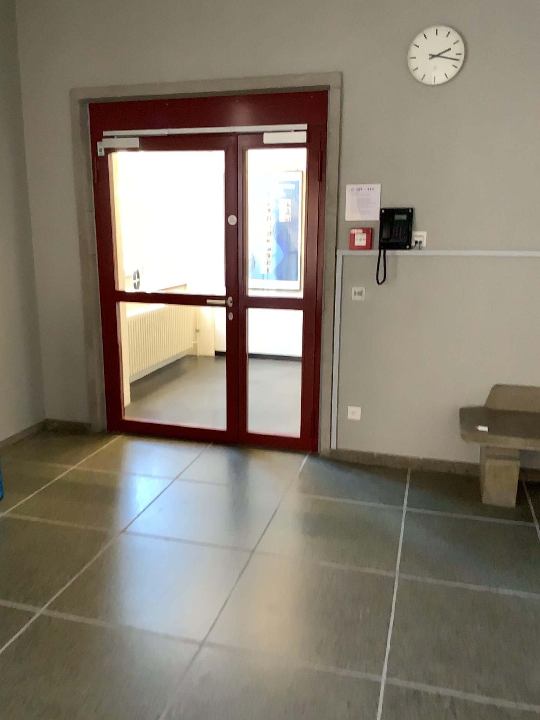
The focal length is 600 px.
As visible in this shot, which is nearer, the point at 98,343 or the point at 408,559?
the point at 408,559

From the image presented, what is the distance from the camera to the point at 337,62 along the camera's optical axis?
3.61 meters

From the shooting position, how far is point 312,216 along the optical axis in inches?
153

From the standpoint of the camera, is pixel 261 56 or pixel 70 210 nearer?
pixel 261 56

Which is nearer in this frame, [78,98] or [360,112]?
[360,112]

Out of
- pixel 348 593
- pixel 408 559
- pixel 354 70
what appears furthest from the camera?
pixel 354 70

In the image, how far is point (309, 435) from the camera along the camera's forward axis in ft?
13.8

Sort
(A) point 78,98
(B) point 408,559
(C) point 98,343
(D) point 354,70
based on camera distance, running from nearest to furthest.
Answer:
(B) point 408,559, (D) point 354,70, (A) point 78,98, (C) point 98,343

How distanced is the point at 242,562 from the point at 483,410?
5.64 feet

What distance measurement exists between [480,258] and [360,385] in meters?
1.10

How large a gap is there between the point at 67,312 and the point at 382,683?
3.39 m

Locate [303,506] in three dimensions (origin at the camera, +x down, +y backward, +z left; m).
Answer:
(0.88, -3.41, -0.20)

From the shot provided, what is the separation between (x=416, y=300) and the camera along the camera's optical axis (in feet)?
12.4

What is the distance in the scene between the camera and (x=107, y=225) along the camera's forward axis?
14.1ft

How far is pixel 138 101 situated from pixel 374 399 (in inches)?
100

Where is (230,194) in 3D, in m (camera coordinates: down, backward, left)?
(-1.05, -3.99, 0.25)

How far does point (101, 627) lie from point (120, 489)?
1.27 metres

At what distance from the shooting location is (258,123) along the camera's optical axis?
3.85m

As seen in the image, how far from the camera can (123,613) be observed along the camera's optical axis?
2473 millimetres

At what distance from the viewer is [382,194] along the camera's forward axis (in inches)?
146

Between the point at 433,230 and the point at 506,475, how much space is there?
4.91ft

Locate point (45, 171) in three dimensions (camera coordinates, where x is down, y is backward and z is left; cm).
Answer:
(-128, -425, 159)

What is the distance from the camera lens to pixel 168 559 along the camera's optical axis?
287 cm
